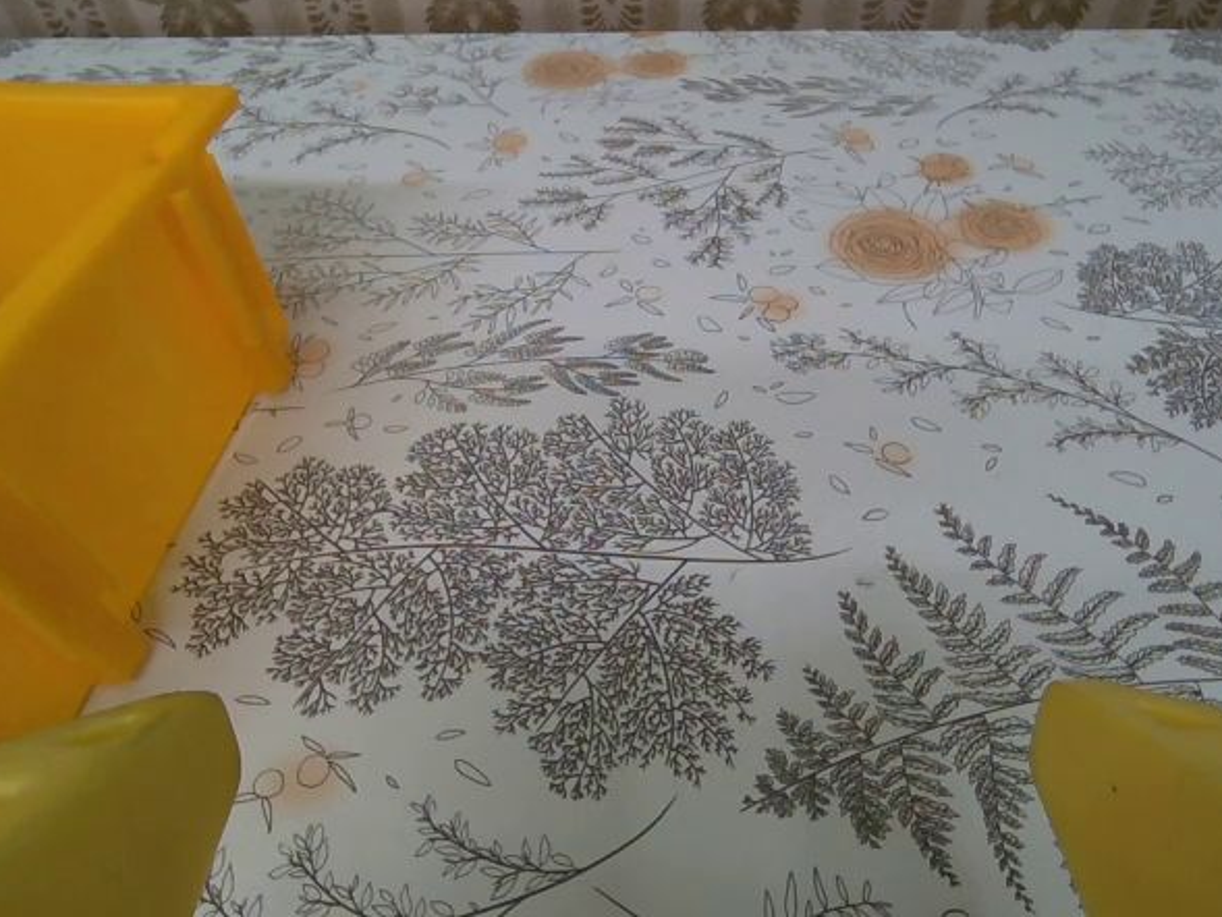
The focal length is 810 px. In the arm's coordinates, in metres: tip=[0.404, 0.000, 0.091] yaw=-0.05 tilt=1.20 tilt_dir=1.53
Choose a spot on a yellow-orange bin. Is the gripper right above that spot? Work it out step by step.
Yellow-orange bin: at (84, 337)
Going straight down, the gripper lands at: (651, 897)
Error right in the picture: about -0.110 m
Error up in the picture: about 0.087 m
Picture right, in the arm's axes = (cos(yaw), sin(yaw)) = (cos(-0.05), sin(-0.05)) = (0.999, -0.050)
Picture up, in the arm's axes = (-sin(yaw), cos(yaw)) = (0.050, 0.999)
Move = error right * picture right + error up * picture up = -0.110 * (0.999, -0.050) + 0.087 * (0.050, 0.999) = (-0.106, 0.092) m
Target = tip + move = (0.404, 0.000) + (-0.106, 0.092) = (0.298, 0.092) m
Distance to move = sqrt((-0.106)^2 + 0.092^2) = 0.140 m
Lined up (within 0.02 m)? 0.140 >= 0.02, so no
